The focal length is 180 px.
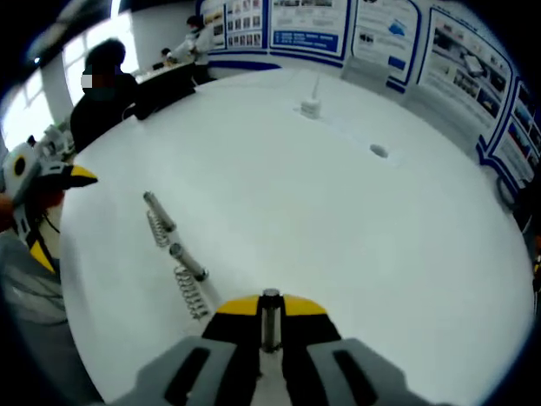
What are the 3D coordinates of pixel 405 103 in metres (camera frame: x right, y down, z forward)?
(0.625, -0.468, 0.580)

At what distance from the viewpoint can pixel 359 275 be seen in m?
0.160

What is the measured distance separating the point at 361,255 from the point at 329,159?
6.26 inches

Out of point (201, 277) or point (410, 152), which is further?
point (410, 152)

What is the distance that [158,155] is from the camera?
283 mm

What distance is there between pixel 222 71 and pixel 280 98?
3.722m

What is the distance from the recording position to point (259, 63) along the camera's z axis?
2315 mm

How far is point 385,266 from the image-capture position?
0.164 metres

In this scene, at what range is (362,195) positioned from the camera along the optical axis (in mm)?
228

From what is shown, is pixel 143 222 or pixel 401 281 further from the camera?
pixel 143 222

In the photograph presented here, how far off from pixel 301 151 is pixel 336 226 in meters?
0.141

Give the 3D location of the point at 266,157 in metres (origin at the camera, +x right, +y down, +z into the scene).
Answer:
(-0.007, -0.068, 0.270)

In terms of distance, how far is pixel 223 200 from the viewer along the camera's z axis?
0.712 feet

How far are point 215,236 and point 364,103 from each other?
0.614 m

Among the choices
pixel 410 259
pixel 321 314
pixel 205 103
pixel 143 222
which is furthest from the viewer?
pixel 205 103

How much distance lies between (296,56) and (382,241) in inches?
101.90

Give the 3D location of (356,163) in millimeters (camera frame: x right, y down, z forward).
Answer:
(141, -67, 272)

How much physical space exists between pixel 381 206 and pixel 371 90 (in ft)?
5.544

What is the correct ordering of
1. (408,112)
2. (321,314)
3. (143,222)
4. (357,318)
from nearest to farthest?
(321,314) → (357,318) → (143,222) → (408,112)

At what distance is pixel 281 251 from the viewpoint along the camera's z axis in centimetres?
17.7

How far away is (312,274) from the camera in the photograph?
0.533 ft

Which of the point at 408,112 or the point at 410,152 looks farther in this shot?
the point at 408,112

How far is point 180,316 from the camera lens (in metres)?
0.130
